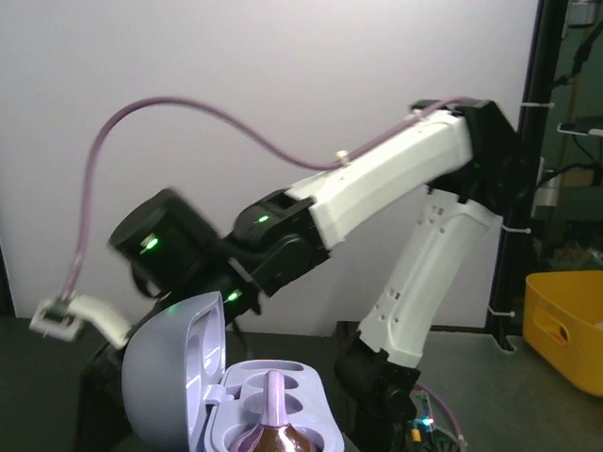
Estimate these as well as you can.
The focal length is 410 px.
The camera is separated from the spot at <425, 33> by 67 cm.
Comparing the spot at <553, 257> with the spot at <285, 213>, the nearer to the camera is the spot at <285, 213>.
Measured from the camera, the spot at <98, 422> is 32 cm away.
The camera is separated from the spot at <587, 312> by 78 cm.
